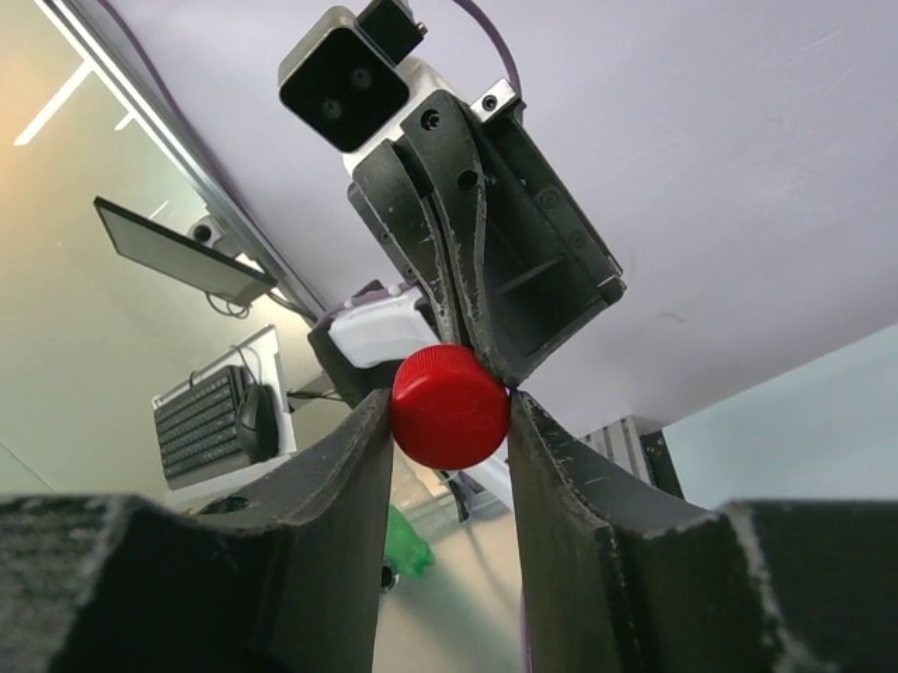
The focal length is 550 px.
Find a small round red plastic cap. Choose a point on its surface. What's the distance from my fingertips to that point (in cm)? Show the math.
Where the fingertips would meet: pixel (451, 402), depth ≈ 14.9 cm
Small round red plastic cap: pixel (451, 410), depth ≈ 13.4 cm
Ahead = object depth - fingertip depth = 13.4 - 14.9 = -1.5 cm
Right of the fingertips ≈ 0.0 cm
Down from the fingertips ≈ 0.0 cm
Total distance = sqrt(ahead^2 + right^2 + down^2) = sqrt((-1.5)^2 + 0.0^2 + 0.0^2) = 1.5 cm
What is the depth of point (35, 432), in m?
1.111
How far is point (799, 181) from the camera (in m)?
0.641
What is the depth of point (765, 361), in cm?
74.0
